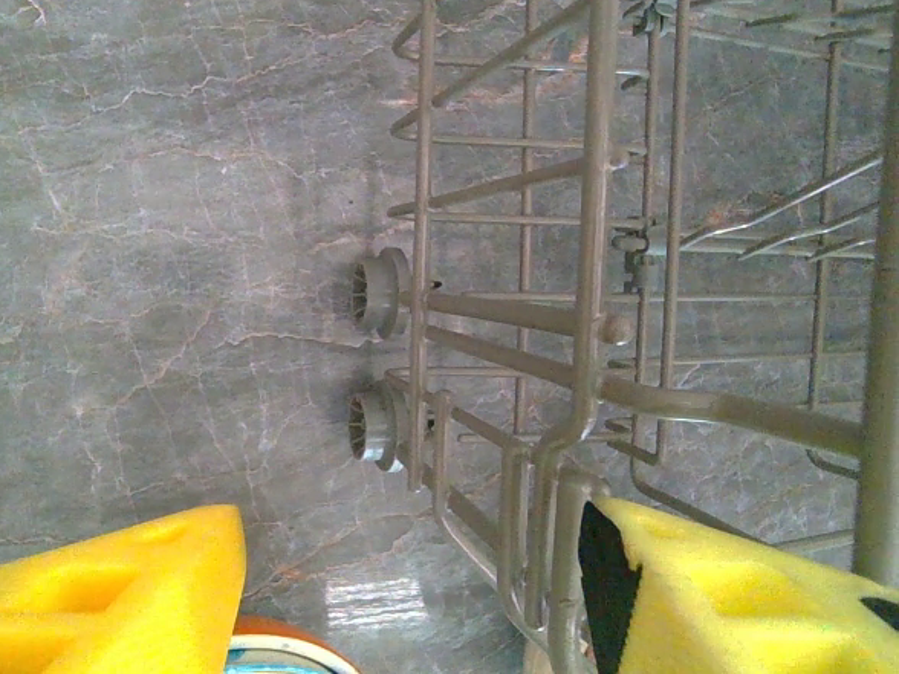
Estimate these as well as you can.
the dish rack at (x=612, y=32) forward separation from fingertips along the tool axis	38 millimeters
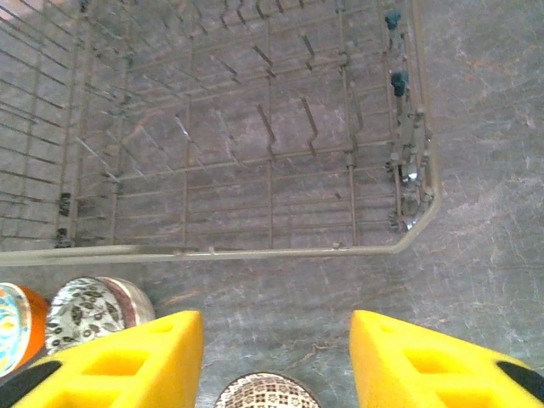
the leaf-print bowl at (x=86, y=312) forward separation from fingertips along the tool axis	233 millimeters
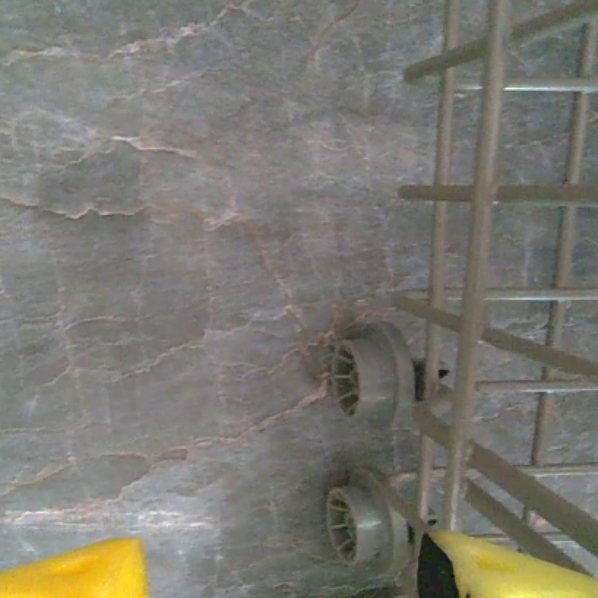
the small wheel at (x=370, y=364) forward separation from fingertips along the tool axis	88 millimeters
